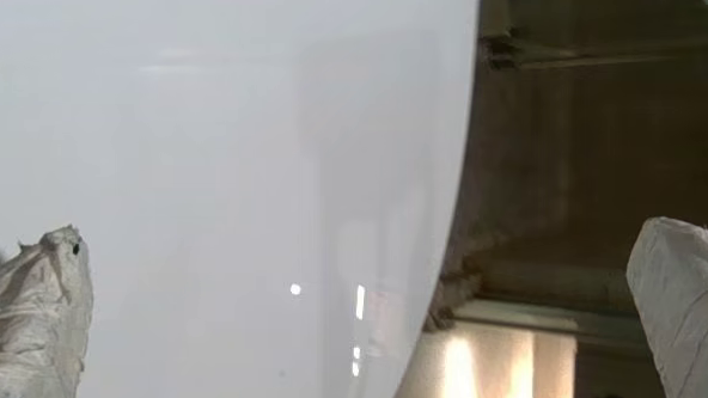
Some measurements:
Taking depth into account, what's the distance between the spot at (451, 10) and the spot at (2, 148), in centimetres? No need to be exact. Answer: 30 cm
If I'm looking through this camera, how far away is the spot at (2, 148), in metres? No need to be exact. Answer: 0.22 m
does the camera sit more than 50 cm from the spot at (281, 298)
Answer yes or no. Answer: no
